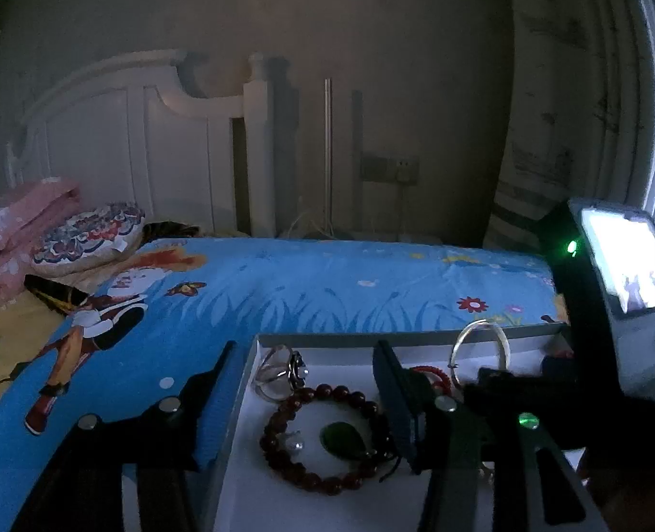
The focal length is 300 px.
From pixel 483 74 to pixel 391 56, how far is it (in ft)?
0.985

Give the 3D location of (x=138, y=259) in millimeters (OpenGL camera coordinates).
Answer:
(-282, 12, -380)

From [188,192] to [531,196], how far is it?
987mm

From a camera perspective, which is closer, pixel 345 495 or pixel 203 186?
pixel 345 495

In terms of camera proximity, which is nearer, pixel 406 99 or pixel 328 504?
pixel 328 504

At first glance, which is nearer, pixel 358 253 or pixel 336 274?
pixel 336 274

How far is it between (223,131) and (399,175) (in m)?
0.548

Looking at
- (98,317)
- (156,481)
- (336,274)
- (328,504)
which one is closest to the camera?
(156,481)

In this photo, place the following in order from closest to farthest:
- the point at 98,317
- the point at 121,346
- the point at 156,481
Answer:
the point at 156,481
the point at 121,346
the point at 98,317

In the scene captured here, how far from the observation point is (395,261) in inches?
15.73

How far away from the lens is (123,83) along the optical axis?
689mm

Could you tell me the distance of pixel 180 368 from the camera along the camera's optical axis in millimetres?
213

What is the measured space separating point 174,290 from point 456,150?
0.856m

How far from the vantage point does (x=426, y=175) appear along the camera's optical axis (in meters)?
0.850

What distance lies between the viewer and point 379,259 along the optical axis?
1.329 ft

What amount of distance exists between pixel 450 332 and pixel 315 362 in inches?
4.25

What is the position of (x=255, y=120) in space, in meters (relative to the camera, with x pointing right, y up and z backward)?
(-0.197, 0.415, -0.750)

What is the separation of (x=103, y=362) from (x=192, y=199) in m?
0.784

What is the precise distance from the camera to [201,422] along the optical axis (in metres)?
0.067

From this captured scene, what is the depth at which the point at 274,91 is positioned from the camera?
2.505 ft

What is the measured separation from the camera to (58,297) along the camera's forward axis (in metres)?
0.466

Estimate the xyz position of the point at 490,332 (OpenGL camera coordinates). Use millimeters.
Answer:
(135, -53, -213)

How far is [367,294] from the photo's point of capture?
32.9 centimetres
